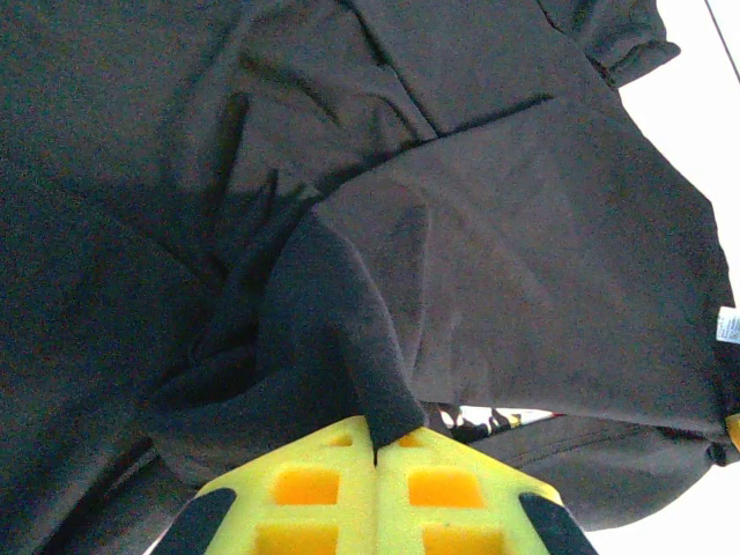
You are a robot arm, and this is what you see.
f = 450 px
The z-distance from the camera to the spot at (x=671, y=152) is 16.0in.
The shirt at (x=487, y=231) appears at a camera distance of 10.6in.
The spot at (x=228, y=101) lies at roughly 9.2in from the camera.
From the viewpoint of this photo, the spot at (x=554, y=511) is 2.3in away.
From the lens, the spot at (x=116, y=466) is about 7.0in away.
The difference in camera distance, the spot at (x=367, y=128) minus the spot at (x=464, y=476), is 7.7in.
